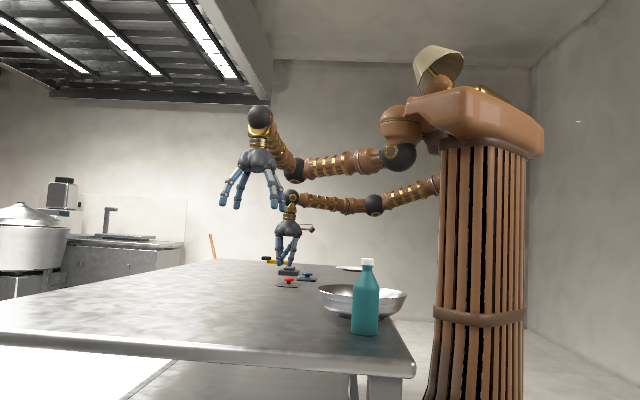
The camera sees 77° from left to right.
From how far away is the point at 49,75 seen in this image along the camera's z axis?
17.067ft

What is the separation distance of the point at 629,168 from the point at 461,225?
10.457 ft

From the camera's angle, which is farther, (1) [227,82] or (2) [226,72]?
(1) [227,82]

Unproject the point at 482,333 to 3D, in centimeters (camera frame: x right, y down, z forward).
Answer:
(51.5, 42.3, 127.6)

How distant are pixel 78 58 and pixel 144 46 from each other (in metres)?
0.968

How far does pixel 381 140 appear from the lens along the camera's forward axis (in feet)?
18.387

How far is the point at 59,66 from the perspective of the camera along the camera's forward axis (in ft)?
16.008

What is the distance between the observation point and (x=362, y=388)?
2925 mm

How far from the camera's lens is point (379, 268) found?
17.917 feet

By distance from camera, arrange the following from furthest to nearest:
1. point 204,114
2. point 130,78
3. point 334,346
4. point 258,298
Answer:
point 204,114, point 130,78, point 258,298, point 334,346

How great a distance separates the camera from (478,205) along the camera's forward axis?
4.212 feet

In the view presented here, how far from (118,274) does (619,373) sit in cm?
516.1

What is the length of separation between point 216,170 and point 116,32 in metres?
2.312

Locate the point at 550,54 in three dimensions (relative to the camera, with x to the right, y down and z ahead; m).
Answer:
(2.894, -1.827, 5.060)

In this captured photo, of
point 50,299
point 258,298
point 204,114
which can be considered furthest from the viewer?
point 204,114

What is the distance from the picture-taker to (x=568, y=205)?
4465 mm

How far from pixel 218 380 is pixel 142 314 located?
1.075 meters

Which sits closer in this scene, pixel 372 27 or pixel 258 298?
pixel 258 298

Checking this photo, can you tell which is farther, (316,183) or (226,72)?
(316,183)

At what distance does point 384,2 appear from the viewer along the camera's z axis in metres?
4.231

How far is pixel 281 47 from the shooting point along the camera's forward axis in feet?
17.779

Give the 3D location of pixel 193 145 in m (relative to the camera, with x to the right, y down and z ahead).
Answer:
(-1.806, -0.778, 5.756)

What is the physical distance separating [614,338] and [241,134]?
482.4 cm
